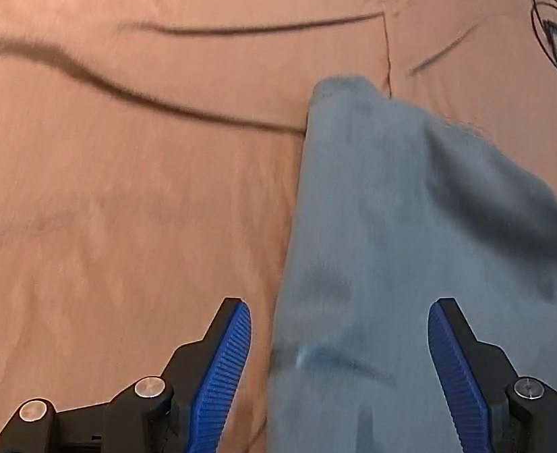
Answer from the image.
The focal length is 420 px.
Give me the depth of pixel <216, 390>.
(A) 21 mm
(B) 87 mm
(C) 43 mm
Answer: B
Would you say pixel <229, 384> sits under 190 mm away from the camera?
(A) Yes
(B) No
Answer: A
Pixel <482, 18> closer than pixel <27, 186>?
(A) No
(B) Yes
Answer: A
Of pixel <143, 28> and pixel <307, 13>, which one is farther from the camera?
(A) pixel <307, 13>
(B) pixel <143, 28>
Answer: A
